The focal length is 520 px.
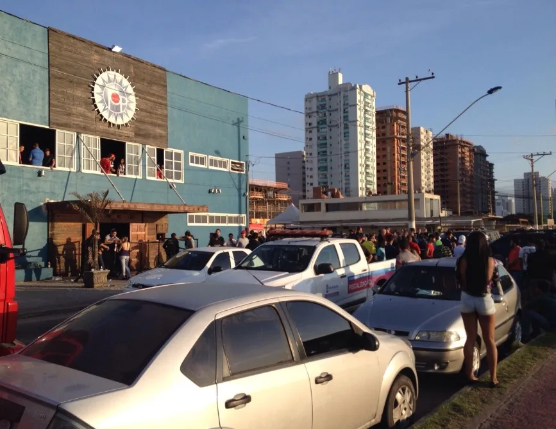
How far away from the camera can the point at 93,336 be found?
11.5 feet

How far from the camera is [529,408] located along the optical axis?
5422mm

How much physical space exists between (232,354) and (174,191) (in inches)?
957

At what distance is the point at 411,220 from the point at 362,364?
21.3m

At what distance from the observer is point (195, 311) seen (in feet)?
11.4

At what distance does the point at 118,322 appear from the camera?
141 inches

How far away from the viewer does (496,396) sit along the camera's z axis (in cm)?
575

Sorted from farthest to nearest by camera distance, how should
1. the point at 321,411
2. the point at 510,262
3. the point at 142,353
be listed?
the point at 510,262, the point at 321,411, the point at 142,353

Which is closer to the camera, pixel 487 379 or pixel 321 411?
pixel 321 411

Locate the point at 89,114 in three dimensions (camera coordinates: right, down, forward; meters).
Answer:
(-8.29, -4.38, 22.86)

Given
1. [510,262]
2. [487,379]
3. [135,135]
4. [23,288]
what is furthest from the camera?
[135,135]

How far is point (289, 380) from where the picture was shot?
368 centimetres

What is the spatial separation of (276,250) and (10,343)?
18.3ft

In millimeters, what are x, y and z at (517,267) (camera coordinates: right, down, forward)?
(5557, 1229, 12078)

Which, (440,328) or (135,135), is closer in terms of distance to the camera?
(440,328)

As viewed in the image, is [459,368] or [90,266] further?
[90,266]

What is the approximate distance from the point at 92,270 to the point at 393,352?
14707mm

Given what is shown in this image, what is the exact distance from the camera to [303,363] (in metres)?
3.90

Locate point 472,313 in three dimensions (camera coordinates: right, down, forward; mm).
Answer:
(2340, 1189, 6242)

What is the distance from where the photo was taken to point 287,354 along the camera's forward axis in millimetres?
3840

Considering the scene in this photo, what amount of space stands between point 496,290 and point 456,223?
58.0 meters

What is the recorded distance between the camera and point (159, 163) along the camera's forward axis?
26.7 meters

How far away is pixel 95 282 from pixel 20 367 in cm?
1490
